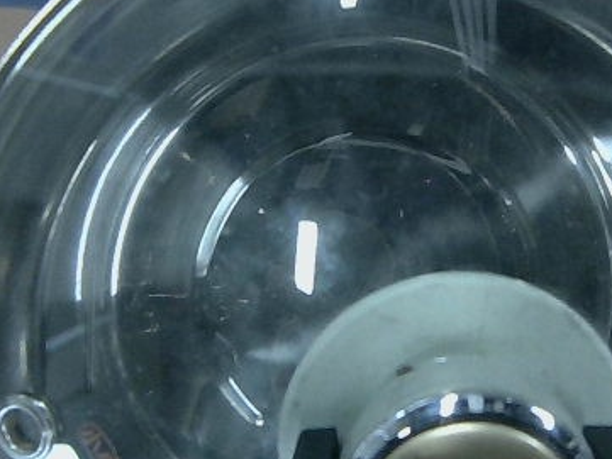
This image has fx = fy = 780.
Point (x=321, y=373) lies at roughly 160 mm from the camera.
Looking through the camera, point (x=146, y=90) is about 195 mm away.
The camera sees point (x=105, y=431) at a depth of 207 mm.
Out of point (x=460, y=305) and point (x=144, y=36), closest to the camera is point (x=460, y=305).
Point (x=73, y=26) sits 186 mm from the camera.
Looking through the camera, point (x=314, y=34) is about 190 mm away.
